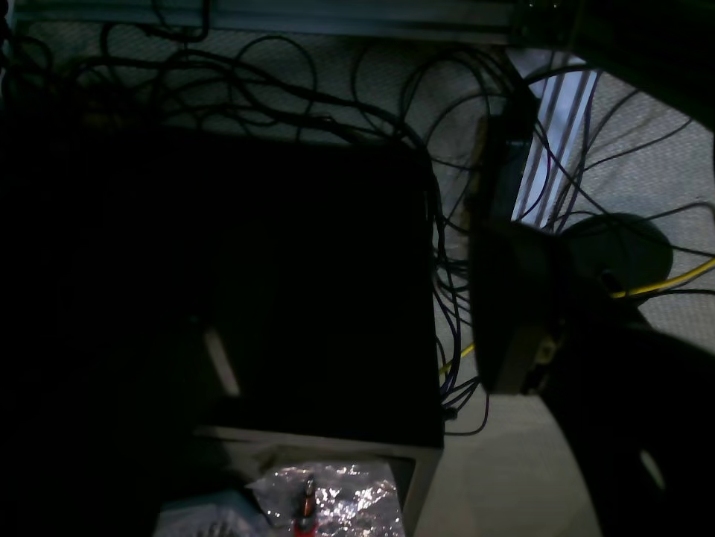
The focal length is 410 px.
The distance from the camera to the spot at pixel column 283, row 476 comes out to 29.3 centimeters.
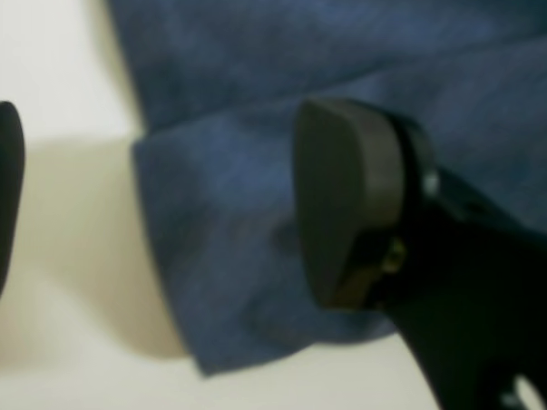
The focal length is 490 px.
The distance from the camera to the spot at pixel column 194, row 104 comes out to 17.9 centimeters.
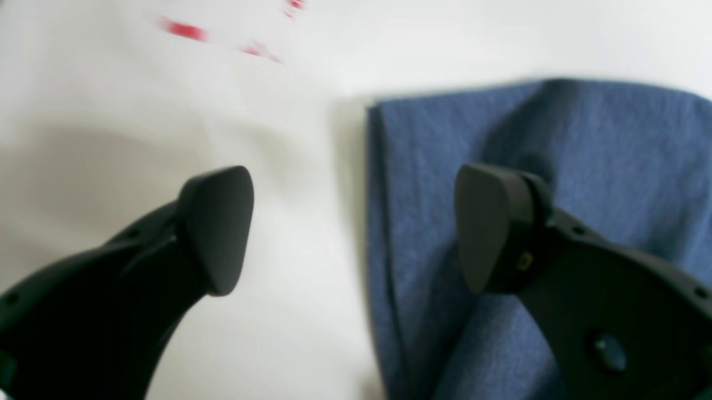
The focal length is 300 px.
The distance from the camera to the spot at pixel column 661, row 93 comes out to 18.3 centimeters.
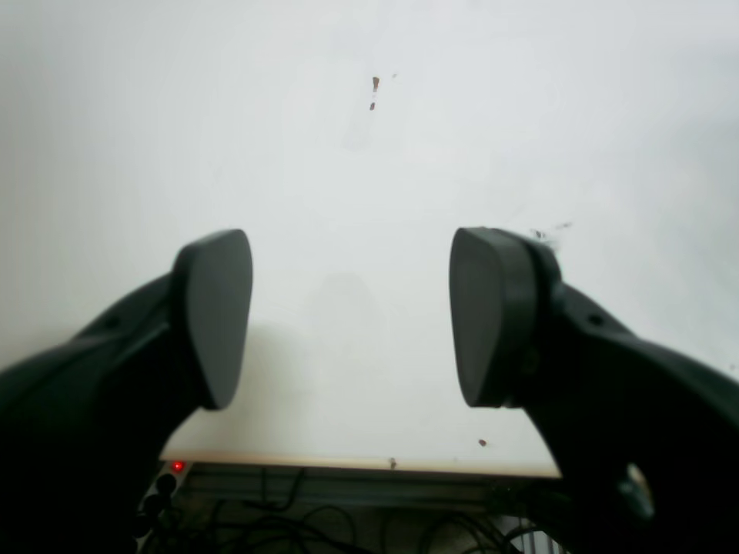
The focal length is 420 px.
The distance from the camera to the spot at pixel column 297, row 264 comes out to 20.7 centimeters.
